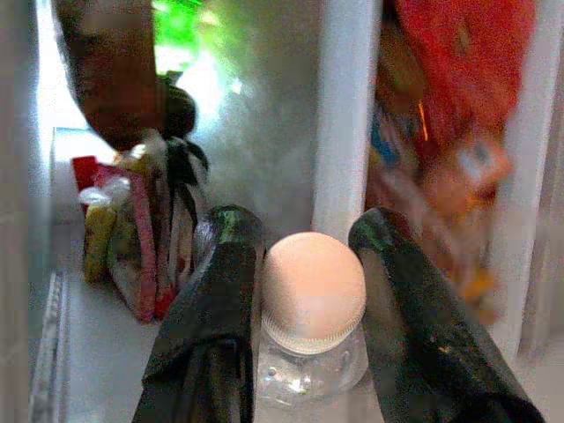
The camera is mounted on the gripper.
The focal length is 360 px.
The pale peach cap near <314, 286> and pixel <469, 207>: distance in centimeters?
26.0 cm
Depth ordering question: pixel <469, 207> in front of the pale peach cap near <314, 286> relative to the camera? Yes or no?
No
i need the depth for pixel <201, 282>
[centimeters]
6.6 cm
